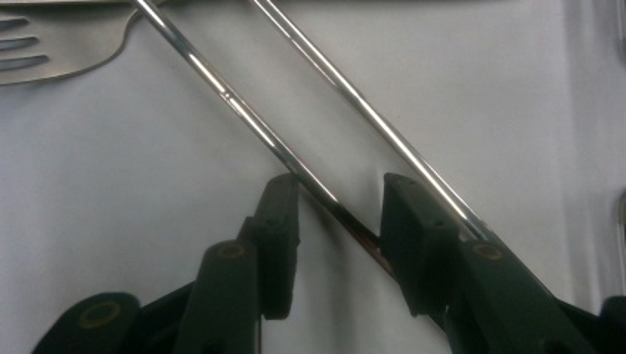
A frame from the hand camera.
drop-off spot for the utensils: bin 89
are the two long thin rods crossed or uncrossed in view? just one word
uncrossed

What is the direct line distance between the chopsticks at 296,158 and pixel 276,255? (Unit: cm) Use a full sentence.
The straight-line distance between the chopsticks at 296,158 and pixel 276,255 is 4.7 cm.

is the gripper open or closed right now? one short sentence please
the gripper is open, with a gap between its fingers.

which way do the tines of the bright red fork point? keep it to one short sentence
the fork isn't red, it's silver, and its tines point left.

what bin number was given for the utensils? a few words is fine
bin 89

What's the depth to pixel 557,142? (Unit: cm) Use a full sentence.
Along the camera's viewing axis, pixel 557,142 is 12.4 cm out.

